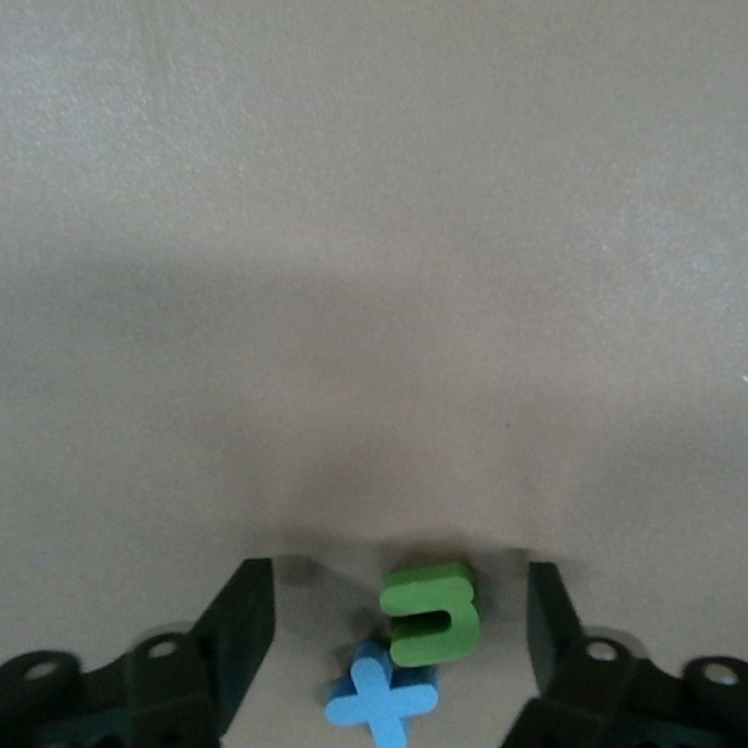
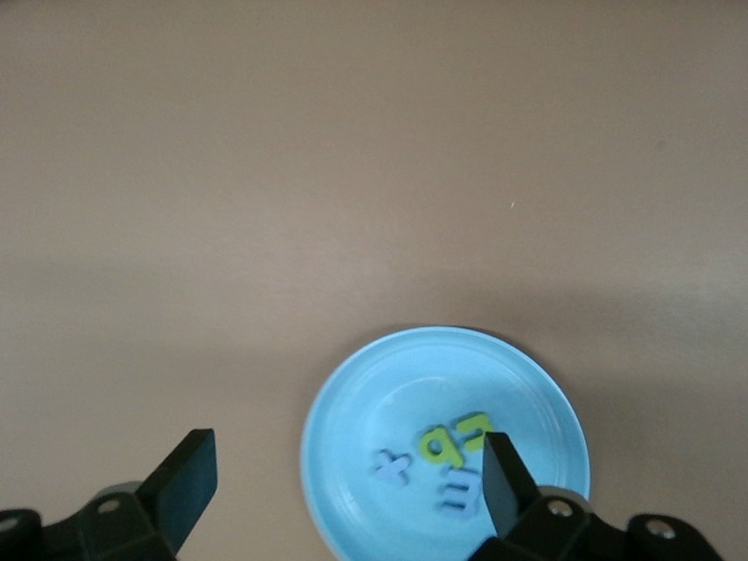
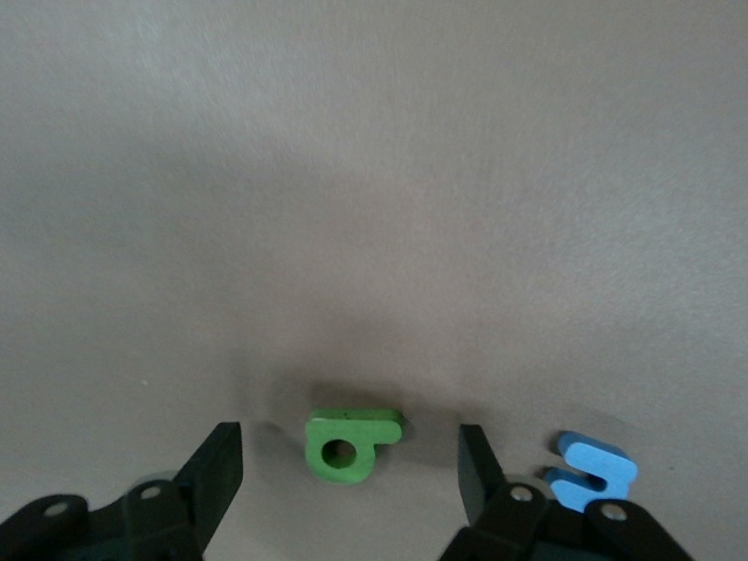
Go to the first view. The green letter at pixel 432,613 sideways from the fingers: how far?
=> My estimate is 1 cm to the right.
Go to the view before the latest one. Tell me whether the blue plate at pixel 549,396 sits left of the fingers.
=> No.
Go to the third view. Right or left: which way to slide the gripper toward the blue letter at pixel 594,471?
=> The blue letter at pixel 594,471? right.
